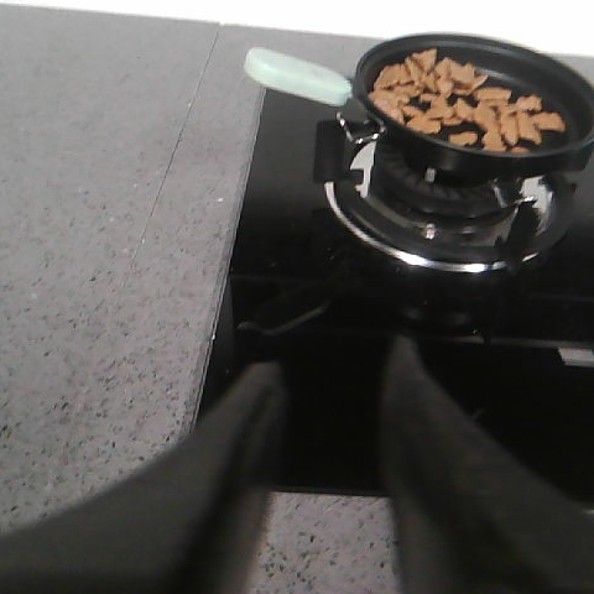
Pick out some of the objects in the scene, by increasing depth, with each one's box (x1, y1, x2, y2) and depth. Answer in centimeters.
1. brown food piece: [448, 131, 479, 146], 39.1 cm
2. brown food piece: [481, 129, 506, 152], 39.1 cm
3. brown food piece: [516, 111, 542, 145], 40.2 cm
4. brown food piece: [499, 113, 519, 146], 40.2 cm
5. brown food piece: [406, 116, 442, 134], 40.3 cm
6. brown food piece: [374, 99, 405, 124], 40.5 cm
7. brown food piece: [453, 98, 473, 120], 41.0 cm
8. brown food piece: [424, 104, 454, 119], 41.1 cm
9. brown food piece: [470, 103, 497, 131], 41.2 cm
10. brown food piece: [531, 111, 566, 132], 41.9 cm
11. brown food piece: [474, 87, 512, 101], 43.1 cm
12. brown food piece: [515, 94, 542, 111], 43.6 cm
13. brown food piece: [405, 57, 424, 85], 43.9 cm
14. brown food piece: [411, 48, 437, 73], 44.7 cm

